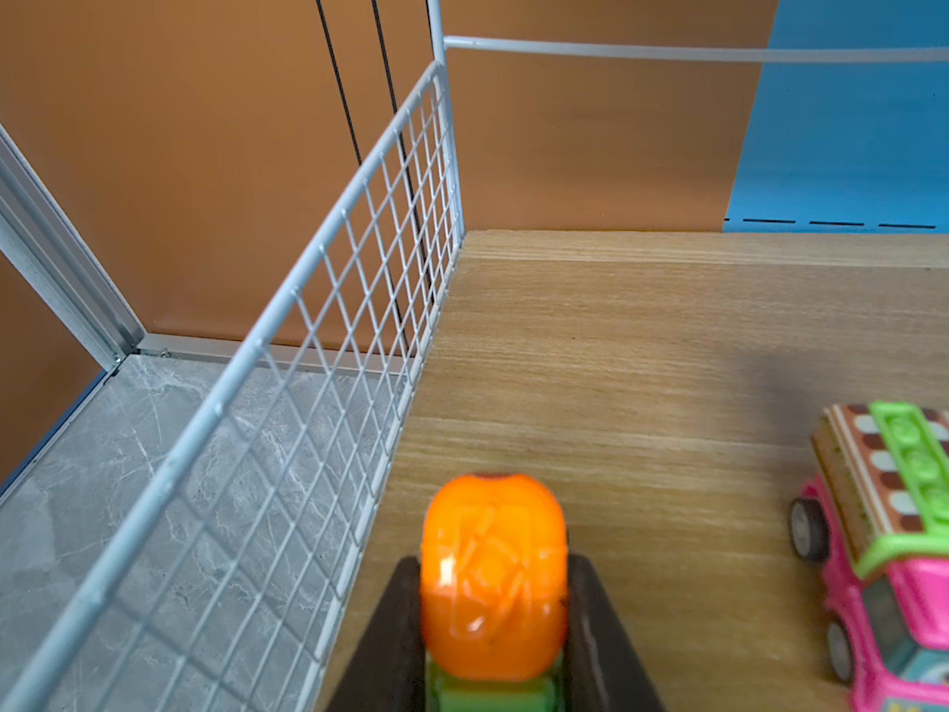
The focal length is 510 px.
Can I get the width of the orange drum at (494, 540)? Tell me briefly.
Somewhere near 0.023 m.
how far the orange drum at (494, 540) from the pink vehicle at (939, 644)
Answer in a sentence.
I get 0.074 m.
